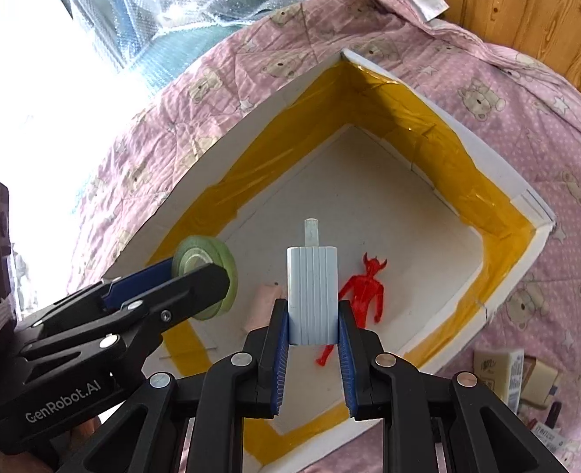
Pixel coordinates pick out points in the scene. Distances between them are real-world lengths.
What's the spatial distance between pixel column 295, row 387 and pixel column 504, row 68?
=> Close to 50.4 centimetres.
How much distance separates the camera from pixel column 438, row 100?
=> That's 27.3 centimetres.
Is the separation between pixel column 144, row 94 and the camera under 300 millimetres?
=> Nope.
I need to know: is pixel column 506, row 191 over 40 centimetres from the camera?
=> Nope.
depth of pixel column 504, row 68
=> The depth is 23.9 centimetres.
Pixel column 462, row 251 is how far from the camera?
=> 23.8 centimetres or so.
